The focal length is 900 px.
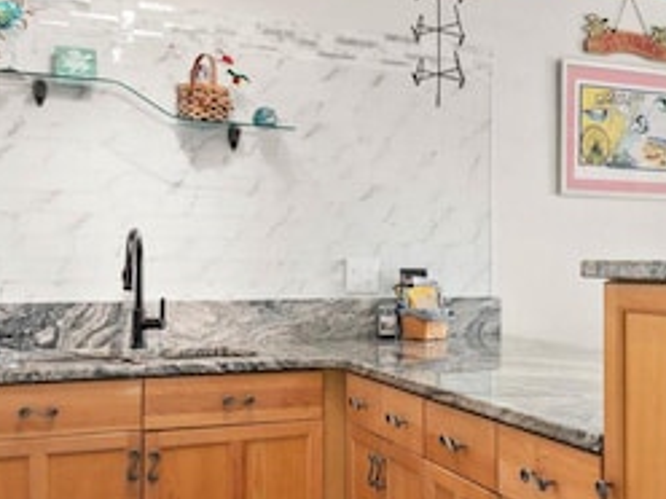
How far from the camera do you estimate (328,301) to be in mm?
3602

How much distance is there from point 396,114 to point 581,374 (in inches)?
63.1

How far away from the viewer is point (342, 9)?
366 centimetres

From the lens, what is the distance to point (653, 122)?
13.4 feet

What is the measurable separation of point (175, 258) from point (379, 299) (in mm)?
803

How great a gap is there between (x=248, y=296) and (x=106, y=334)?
52cm

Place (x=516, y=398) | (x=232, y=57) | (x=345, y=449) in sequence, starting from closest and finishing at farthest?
1. (x=516, y=398)
2. (x=345, y=449)
3. (x=232, y=57)

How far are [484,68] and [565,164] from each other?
0.56m

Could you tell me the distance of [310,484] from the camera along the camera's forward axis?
2.96m

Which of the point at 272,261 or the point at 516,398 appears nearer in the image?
the point at 516,398

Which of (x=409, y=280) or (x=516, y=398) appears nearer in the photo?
(x=516, y=398)

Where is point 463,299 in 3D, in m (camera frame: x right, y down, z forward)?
(0.56, 0.21, 3.76)

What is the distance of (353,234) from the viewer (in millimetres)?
3632

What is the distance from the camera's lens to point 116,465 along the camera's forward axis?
2802 mm

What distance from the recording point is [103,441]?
9.18 ft

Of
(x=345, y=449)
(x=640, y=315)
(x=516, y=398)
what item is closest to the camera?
(x=640, y=315)

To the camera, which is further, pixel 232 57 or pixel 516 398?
pixel 232 57

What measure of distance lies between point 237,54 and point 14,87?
773mm

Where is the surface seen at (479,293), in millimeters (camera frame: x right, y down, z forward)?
(632, 190, 3799)

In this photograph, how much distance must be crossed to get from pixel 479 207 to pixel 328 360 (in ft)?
3.89

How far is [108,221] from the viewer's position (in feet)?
11.2

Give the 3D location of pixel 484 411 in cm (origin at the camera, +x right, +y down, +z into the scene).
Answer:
(33, 35, 191)

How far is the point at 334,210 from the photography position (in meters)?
3.62
